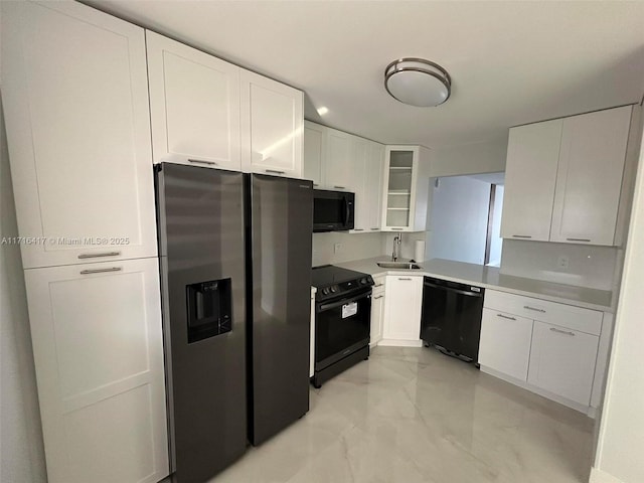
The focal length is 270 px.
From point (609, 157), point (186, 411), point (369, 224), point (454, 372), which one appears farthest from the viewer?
point (369, 224)

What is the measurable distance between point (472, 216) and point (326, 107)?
377 centimetres

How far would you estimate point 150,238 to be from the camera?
1.38 metres

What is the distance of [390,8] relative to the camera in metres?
1.12

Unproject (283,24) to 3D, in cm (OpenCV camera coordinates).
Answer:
(-18, -101, 125)

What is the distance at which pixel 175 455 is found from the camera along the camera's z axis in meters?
1.43

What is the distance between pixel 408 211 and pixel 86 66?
3.13 meters

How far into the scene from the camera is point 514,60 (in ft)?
4.80

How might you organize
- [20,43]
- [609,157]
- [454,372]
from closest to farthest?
[20,43]
[609,157]
[454,372]

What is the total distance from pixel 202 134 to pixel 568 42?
6.19 ft

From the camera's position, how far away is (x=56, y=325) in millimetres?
1154

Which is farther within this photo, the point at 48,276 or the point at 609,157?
the point at 609,157

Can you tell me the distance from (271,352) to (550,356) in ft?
7.58

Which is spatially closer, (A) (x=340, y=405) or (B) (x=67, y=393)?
(B) (x=67, y=393)

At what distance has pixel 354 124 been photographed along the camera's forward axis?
2.62m

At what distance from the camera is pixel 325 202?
2.56 meters

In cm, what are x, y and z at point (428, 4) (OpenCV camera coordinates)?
(43, -96, 109)

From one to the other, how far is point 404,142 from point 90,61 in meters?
2.93

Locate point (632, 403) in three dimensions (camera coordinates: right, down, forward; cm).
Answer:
(167, 87, 145)

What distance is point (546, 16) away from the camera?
44.5 inches

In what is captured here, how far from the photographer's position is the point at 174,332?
53.8 inches

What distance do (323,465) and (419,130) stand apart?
2.93 meters

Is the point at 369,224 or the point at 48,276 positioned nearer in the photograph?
the point at 48,276
